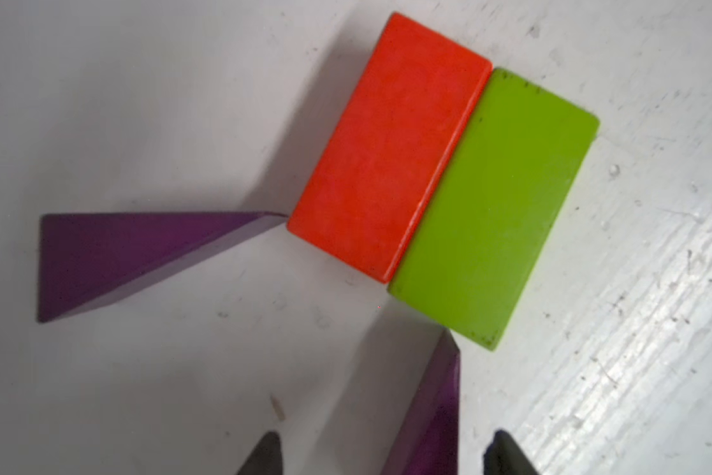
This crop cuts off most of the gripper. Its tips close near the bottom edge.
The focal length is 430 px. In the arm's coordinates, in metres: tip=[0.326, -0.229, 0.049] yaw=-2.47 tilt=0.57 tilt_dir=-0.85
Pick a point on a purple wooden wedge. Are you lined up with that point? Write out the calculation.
Purple wooden wedge: at (107, 253)
Going straight down, the gripper lands at: (387, 394)
Error right in the image ≈ -0.070 m
Error up in the image ≈ 0.040 m
Image right, in the arm's axes = (cos(yaw), sin(yaw)) = (cos(-2.47), sin(-2.47)) = (-0.783, -0.622)
Image up, in the arm's axes = (-sin(yaw), cos(yaw)) = (0.622, -0.783)
Move = error right * image right + error up * image up = -0.070 * (-0.783, -0.622) + 0.040 * (0.622, -0.783) = (0.080, 0.012) m
Goal = tip + move = (0.326, -0.229) + (0.080, 0.012) = (0.406, -0.217) m
Length of the move = sqrt(0.080^2 + 0.012^2) = 0.081 m
Lined up (within 0.02 m)? 0.081 >= 0.02, so no
